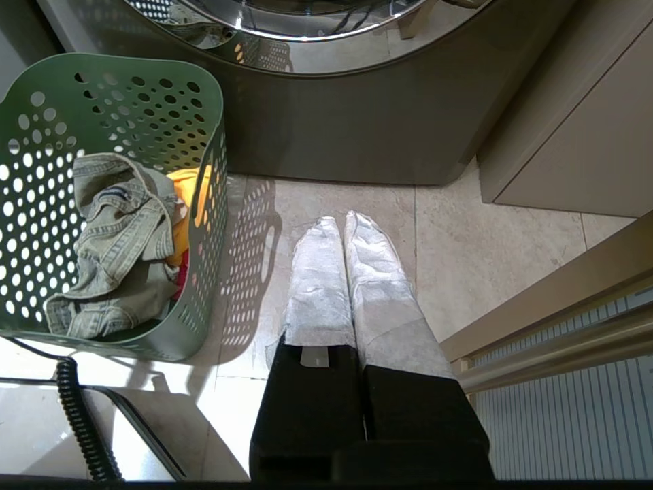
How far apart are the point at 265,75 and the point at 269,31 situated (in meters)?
0.080

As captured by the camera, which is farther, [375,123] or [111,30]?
[375,123]

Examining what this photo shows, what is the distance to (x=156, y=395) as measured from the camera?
0.686 meters

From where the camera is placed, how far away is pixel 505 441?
1.723 feet

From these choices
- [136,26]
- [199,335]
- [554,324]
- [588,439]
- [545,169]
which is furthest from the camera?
[545,169]

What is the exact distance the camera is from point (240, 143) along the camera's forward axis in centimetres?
76.4

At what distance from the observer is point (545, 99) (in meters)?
0.661

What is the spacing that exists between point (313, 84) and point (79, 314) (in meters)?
0.478

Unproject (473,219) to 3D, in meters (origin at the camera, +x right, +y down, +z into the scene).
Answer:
(0.287, -0.051, 0.875)

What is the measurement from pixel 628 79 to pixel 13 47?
2.820 feet

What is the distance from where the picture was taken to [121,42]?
0.578 meters

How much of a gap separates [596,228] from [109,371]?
0.953 meters

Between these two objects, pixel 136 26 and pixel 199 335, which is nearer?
pixel 136 26

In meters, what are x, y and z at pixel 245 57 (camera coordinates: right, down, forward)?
(-0.108, -0.249, 0.570)

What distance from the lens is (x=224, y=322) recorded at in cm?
74.8

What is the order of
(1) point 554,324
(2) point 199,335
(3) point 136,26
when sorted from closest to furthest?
(1) point 554,324, (3) point 136,26, (2) point 199,335

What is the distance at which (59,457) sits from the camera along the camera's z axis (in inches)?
17.29

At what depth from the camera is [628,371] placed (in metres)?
0.325

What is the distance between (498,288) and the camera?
0.825m

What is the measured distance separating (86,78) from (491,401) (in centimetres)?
70.1

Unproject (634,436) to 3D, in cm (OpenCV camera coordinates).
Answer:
(22.2, 13.8, 32.1)

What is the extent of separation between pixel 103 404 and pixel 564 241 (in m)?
0.845

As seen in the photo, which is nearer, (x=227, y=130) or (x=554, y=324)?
(x=554, y=324)
